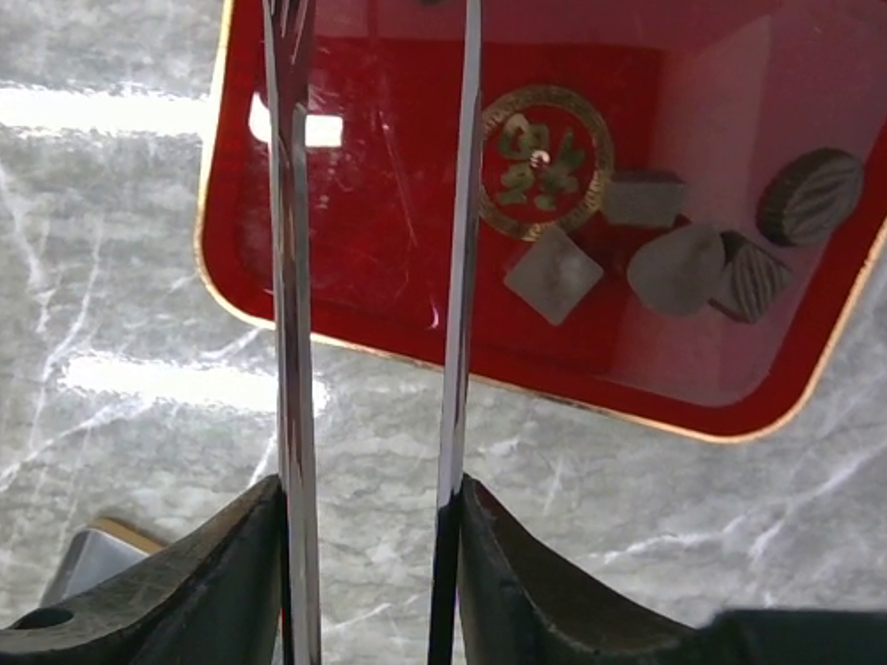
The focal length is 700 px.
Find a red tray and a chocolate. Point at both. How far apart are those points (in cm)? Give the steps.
Red tray: at (710, 82), depth ≈ 24.4 cm
Chocolate: at (813, 195), depth ≈ 23.9 cm
Offset across the image ≈ 5.3 cm
Depth offset = 24.4 − 23.9 = 0.5 cm
Total distance = √(offset across the image² + depth offset²) = √(5.3² + 0.5²) = 5.3 cm
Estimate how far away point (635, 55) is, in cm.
24.4
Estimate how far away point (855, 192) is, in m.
0.24
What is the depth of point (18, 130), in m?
0.28
